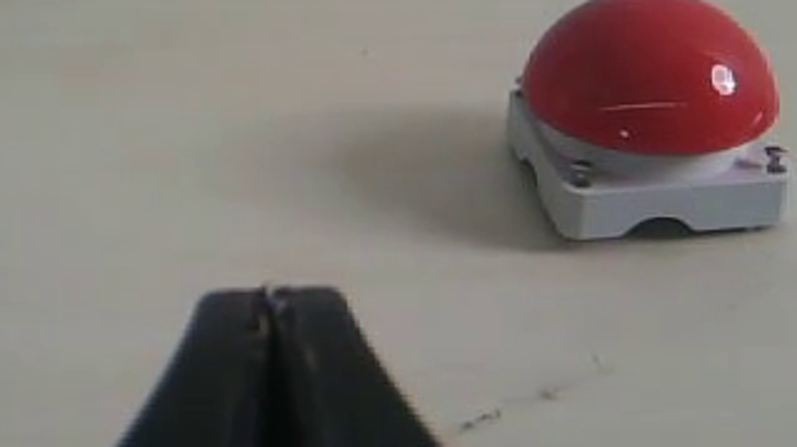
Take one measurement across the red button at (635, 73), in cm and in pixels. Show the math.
Real size ≈ 8.8 cm
Opposite edges: (523, 73), (770, 73)
Size in the image = 770 - 523 = 247 px
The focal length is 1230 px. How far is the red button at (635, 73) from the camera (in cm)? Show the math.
Distance = focal length · real size / size in the image = 1230 · 8.8 / 247 = 43.8 cm
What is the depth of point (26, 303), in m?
0.458
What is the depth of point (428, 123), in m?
0.542
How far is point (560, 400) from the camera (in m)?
0.388
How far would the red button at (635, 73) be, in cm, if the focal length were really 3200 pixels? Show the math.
Distance = focal length · real size / size in the image = 3200 · 8.8 / 247 = 114.0 cm
